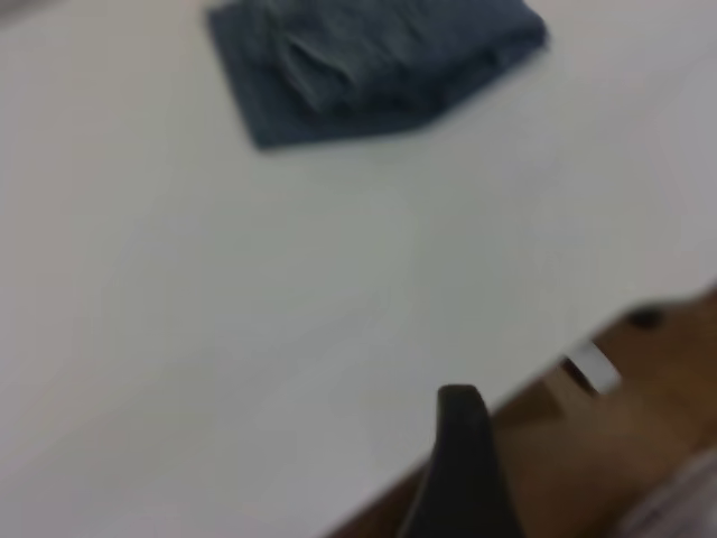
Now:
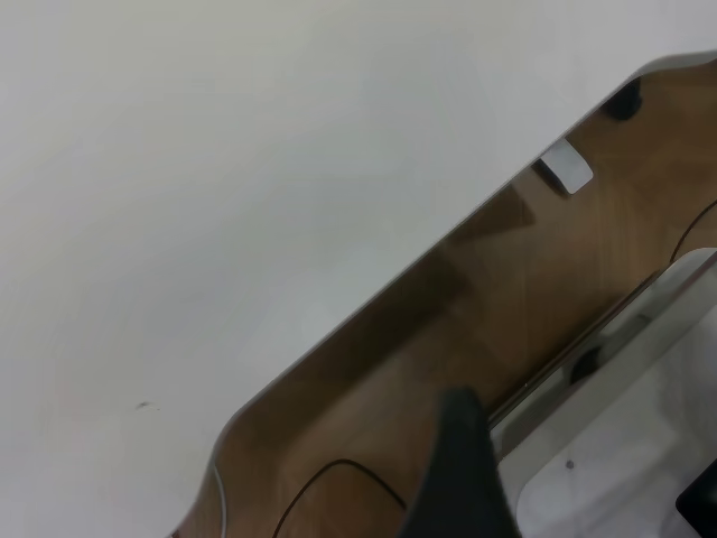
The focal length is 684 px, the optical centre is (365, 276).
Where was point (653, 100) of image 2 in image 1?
[677, 312]
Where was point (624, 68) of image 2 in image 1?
[619, 313]
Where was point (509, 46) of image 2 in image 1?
[525, 288]
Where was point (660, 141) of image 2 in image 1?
[684, 351]
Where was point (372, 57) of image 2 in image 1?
[416, 289]
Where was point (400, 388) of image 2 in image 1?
out of view
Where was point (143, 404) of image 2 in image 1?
out of view
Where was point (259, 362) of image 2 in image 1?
out of view
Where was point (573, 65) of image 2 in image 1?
[576, 307]
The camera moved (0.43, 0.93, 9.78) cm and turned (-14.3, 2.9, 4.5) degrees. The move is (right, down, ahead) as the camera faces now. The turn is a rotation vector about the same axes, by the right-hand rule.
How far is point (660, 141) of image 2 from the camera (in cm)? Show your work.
Same point in image 1: (684, 351)
Lens distortion: small
Corrected for the turn = (684, 351) rotated by (14.3, -2.9, -4.5) degrees = (643, 156)
Shift in x = 643 - 660 = -17 px
Pixels from centre = 643 - 365 = 278 px
Depth = (focal length · move right - pixels from centre · move ahead) / shift = (684 · 0.43 - 278 · 9.78) / (-17) = (294.12 - 2718.84) / (-17) = -2424.72 / (-17) = 142.6 cm
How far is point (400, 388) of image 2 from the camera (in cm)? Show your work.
Same point in image 1: out of view, so can't triangulate
Depth ≈ 122.8 cm
